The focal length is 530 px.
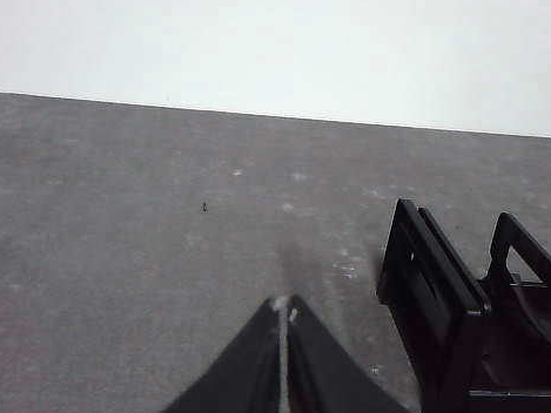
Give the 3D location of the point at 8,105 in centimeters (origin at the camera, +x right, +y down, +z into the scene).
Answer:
(-33.2, -12.7, 67.0)

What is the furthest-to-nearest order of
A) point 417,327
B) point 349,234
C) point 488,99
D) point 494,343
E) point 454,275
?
point 488,99 → point 349,234 → point 494,343 → point 417,327 → point 454,275

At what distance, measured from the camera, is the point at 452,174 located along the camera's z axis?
0.61 meters

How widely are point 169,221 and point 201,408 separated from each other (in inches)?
15.03

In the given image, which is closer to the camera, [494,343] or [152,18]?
[494,343]

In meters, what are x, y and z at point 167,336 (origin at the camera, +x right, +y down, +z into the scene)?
(-0.066, 0.079, 0.330)

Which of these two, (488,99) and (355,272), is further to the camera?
(488,99)

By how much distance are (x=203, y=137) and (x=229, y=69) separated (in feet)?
0.39

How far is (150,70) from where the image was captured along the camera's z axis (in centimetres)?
69.4

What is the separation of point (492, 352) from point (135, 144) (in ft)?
1.38

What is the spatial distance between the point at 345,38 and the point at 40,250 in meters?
0.46

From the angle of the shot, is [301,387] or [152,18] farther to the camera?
[152,18]

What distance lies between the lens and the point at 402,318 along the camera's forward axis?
13.82 inches

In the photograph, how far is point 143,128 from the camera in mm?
642

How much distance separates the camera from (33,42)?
0.68 metres

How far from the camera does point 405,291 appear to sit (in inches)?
13.67

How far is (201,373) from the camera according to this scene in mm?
305

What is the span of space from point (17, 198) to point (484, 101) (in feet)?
1.92

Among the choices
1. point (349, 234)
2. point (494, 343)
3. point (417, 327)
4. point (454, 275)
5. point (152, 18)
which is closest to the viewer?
point (454, 275)

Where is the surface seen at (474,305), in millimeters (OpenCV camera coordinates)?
(94, 47, 255)

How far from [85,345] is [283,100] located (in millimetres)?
474

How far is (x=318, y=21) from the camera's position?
666mm

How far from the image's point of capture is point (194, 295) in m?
0.37
